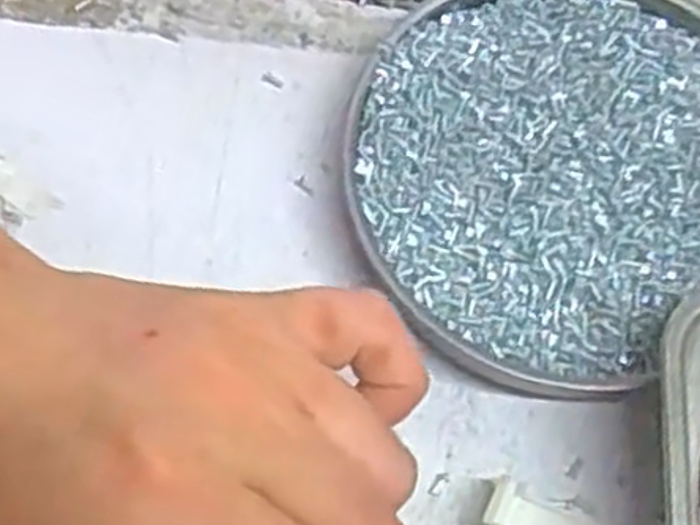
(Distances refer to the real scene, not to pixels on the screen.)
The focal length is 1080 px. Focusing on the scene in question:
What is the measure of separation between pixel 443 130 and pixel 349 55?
5.2 centimetres

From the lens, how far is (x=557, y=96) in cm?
33.3

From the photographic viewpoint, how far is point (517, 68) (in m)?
0.334

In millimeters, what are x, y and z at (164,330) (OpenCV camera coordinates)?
(-37, 13, 213)

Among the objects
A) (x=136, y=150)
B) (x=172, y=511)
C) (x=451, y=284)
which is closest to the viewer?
(x=172, y=511)

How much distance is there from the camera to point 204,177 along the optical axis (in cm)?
34.0

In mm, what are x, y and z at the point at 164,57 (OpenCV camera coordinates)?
(-60, -66, 356)

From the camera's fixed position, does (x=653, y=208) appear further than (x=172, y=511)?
Yes

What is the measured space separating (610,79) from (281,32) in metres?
0.108

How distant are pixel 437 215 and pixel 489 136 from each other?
3.0cm

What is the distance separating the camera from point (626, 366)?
0.976 feet

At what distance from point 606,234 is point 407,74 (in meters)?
0.075

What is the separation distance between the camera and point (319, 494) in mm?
208

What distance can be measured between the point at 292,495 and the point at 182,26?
8.02 inches

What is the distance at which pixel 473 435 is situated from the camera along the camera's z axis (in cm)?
31.1

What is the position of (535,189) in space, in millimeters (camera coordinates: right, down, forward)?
(55, -21, 323)

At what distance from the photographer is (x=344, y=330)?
238 millimetres

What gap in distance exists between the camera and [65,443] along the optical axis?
0.193 meters

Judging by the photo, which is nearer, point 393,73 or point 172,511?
point 172,511

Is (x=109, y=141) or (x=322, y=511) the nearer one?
(x=322, y=511)

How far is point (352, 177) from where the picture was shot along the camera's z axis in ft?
1.057

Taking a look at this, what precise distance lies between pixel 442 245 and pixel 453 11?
7.7 cm

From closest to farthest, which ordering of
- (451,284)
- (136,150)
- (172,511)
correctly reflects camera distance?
1. (172,511)
2. (451,284)
3. (136,150)
